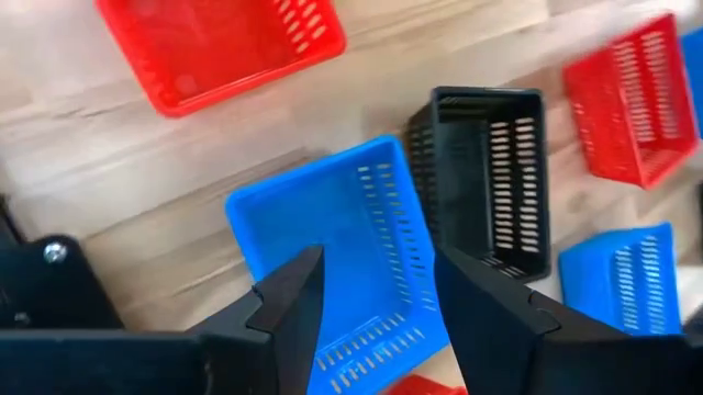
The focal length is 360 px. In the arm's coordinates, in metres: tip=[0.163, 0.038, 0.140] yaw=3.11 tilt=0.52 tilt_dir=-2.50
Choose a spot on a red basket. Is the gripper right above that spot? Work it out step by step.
Red basket: pixel (209, 48)
Spot straight below the gripper: (277, 219)
Error right in the picture ~ -0.046 m
Error up in the picture ~ 0.115 m
Picture right, in the arm's axes = (cos(yaw), sin(yaw)) = (cos(3.11), sin(3.11)) = (-1.000, 0.032)
Picture up, in the arm's axes = (-sin(yaw), cos(yaw)) = (-0.032, -1.000)
Move = error right * picture right + error up * picture up = -0.046 * (-1.000, 0.032) + 0.115 * (-0.032, -1.000) = (0.042, -0.116) m
Target = tip + move = (0.163, 0.038) + (0.042, -0.116) = (0.205, -0.078) m
Distance to move = sqrt(0.042**2 + (-0.116)**2) = 0.123 m
Lined up (within 0.02 m)? 0.123 >= 0.02, so no
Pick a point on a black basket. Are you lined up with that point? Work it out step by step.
Black basket: pixel (477, 130)
Spot straight below the gripper: (277, 219)
Error right in the picture ~ 0.185 m
Error up in the picture ~ 0.077 m
Picture right, in the arm's axes = (cos(yaw), sin(yaw)) = (cos(3.11), sin(3.11)) = (-1.000, 0.032)
Picture up, in the arm's axes = (-sin(yaw), cos(yaw)) = (-0.032, -1.000)
Move = error right * picture right + error up * picture up = 0.185 * (-1.000, 0.032) + 0.077 * (-0.032, -1.000) = (-0.187, -0.071) m
Target = tip + move = (0.163, 0.038) + (-0.187, -0.071) = (-0.024, -0.033) m
Distance to move = sqrt((-0.187)**2 + (-0.071)**2) = 0.200 m
Lined up (within 0.02 m)? 0.200 >= 0.02, so no
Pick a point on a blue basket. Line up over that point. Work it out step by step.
Blue basket: pixel (618, 275)
Spot straight below the gripper: (277, 219)
Error right in the picture ~ 0.395 m
Error up in the picture ~ -0.080 m
Picture right, in the arm's axes = (cos(yaw), sin(yaw)) = (cos(3.11), sin(3.11)) = (-1.000, 0.032)
Picture up, in the arm's axes = (-sin(yaw), cos(yaw)) = (-0.032, -1.000)
Move = error right * picture right + error up * picture up = 0.395 * (-1.000, 0.032) + (-0.080) * (-0.032, -1.000) = (-0.392, 0.093) m
Target = tip + move = (0.163, 0.038) + (-0.392, 0.093) = (-0.229, 0.131) m
Distance to move = sqrt((-0.392)**2 + 0.093**2) = 0.403 m
Lined up before moving (within 0.02 m)? 0.403 >= 0.02, so no
